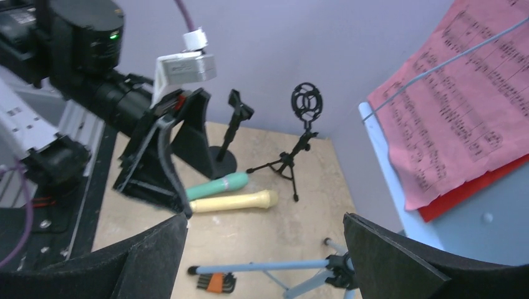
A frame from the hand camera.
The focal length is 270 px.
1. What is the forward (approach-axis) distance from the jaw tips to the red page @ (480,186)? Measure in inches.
2.4 in along the approach axis.
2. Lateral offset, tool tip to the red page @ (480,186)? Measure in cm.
About 17.9 cm to the right.
